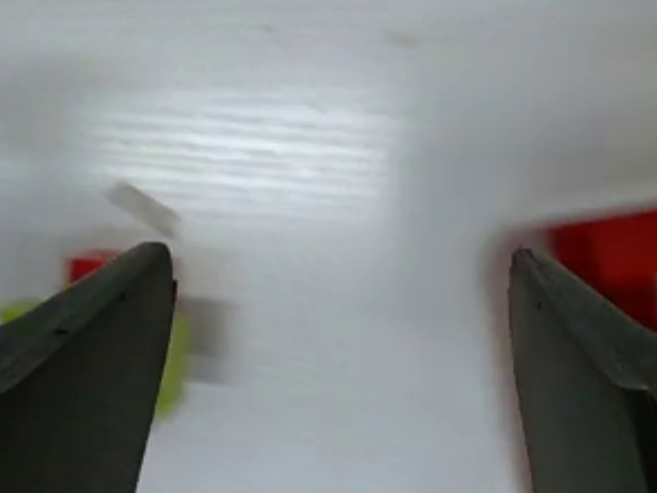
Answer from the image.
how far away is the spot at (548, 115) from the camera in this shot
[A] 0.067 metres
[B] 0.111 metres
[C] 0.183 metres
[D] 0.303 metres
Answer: D
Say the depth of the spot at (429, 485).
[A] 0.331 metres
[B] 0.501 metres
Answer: A
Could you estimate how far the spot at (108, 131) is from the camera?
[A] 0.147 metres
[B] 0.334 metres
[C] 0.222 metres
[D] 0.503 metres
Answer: B
